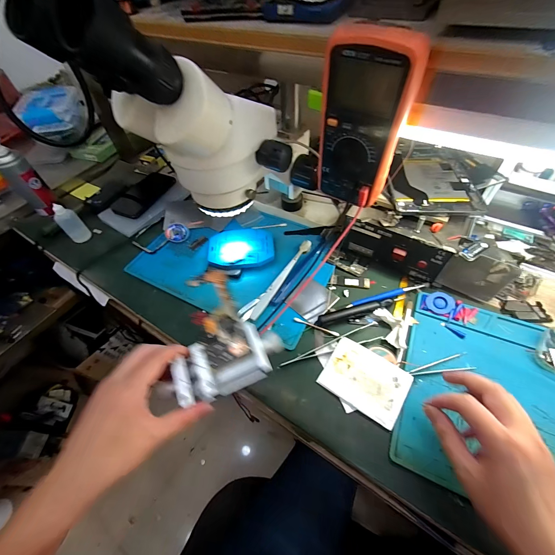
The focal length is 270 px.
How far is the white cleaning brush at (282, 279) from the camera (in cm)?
45.5
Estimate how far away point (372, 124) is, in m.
0.280
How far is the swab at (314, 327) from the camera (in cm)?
40.5
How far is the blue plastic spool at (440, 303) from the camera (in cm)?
40.6
